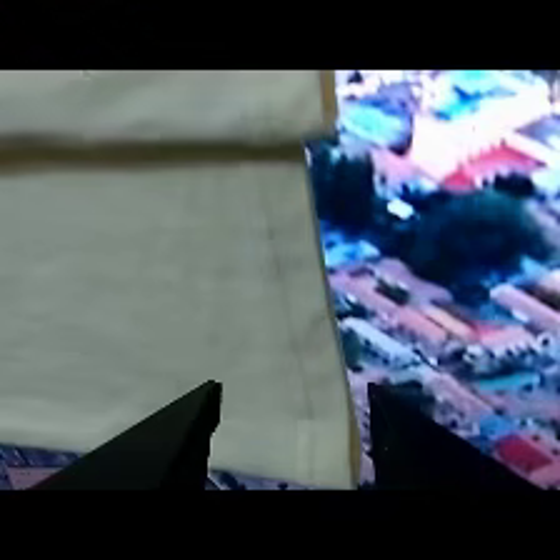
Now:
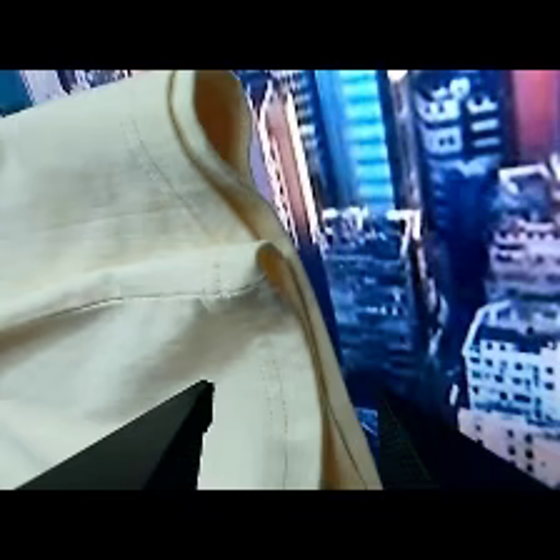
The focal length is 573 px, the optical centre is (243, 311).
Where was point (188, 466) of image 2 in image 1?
on the gripper
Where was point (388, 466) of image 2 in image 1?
on the gripper
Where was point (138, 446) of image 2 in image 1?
on the gripper
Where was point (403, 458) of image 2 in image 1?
on the gripper
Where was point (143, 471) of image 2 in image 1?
on the gripper
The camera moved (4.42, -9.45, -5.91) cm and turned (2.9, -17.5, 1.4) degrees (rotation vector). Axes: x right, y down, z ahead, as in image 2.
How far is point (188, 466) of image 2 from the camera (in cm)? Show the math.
Match in image 1: it moves with the camera, so can't triangulate
Depth by eye ≈ 14.5 cm
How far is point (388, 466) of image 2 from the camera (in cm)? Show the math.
Match in image 1: it moves with the camera, so can't triangulate
Depth by eye ≈ 14.7 cm
